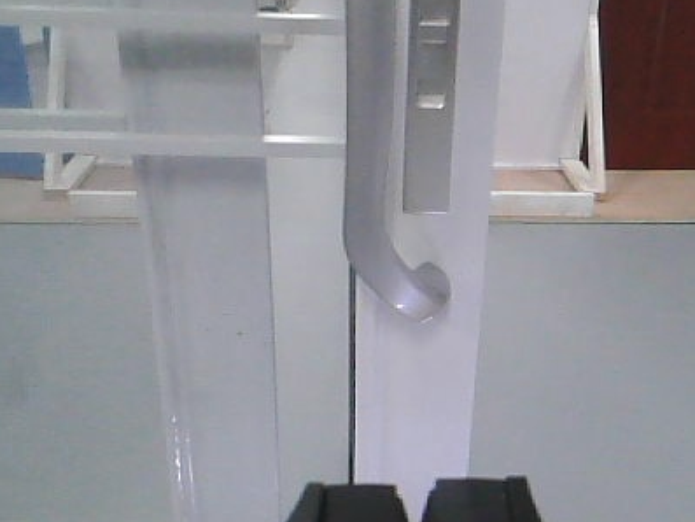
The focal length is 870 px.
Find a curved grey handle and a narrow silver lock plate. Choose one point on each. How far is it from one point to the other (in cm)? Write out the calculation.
Curved grey handle: pixel (419, 289), depth ≈ 48.8 cm
Narrow silver lock plate: pixel (435, 7), depth ≈ 44.3 cm
Offset in the image plane ≈ 14.2 cm
Depth offset = 48.8 - 44.3 = 4.5 cm
Distance = sqrt(offset in the image plane^2 + depth offset^2) = sqrt(14.2^2 + 4.5^2) = 14.9 cm
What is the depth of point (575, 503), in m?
1.538
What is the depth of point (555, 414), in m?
1.790
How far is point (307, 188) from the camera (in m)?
0.497
